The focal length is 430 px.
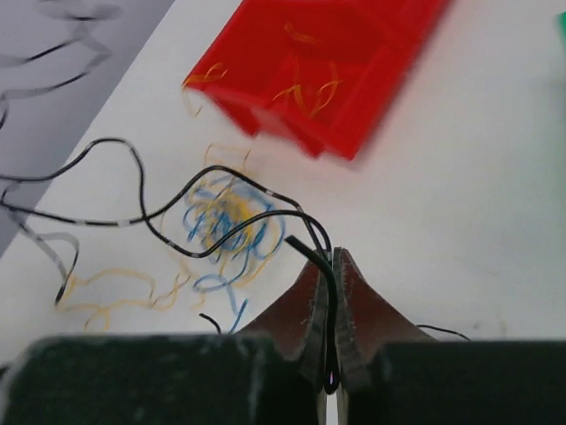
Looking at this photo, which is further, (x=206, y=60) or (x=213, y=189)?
(x=213, y=189)

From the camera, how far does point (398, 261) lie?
0.308m

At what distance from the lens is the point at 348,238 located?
340mm

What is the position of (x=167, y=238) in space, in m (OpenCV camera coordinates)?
(-0.116, 0.027, 0.455)

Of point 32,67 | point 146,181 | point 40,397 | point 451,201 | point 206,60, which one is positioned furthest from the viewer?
point 32,67

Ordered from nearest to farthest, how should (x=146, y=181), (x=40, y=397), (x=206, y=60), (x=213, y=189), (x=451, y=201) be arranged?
(x=40, y=397) < (x=451, y=201) < (x=206, y=60) < (x=213, y=189) < (x=146, y=181)

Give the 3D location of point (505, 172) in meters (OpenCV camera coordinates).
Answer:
(0.162, -0.029, 0.292)

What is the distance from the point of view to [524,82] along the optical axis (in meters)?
0.313

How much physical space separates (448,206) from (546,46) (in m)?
0.156

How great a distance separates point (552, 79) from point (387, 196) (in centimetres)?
15.5

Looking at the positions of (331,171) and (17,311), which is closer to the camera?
(331,171)

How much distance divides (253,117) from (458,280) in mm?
246

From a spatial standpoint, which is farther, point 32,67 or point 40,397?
point 32,67

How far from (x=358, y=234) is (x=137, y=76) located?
471 mm

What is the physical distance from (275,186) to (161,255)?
0.139 metres

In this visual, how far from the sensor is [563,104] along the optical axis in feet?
0.948

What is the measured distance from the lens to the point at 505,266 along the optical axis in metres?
0.266

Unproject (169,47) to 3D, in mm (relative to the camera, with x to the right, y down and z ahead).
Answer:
(-163, -240, 641)

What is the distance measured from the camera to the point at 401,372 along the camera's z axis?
31mm

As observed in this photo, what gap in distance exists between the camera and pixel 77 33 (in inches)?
26.33

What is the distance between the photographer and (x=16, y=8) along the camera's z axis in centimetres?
61.0

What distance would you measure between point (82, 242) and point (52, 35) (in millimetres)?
324

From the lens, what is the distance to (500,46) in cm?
33.9
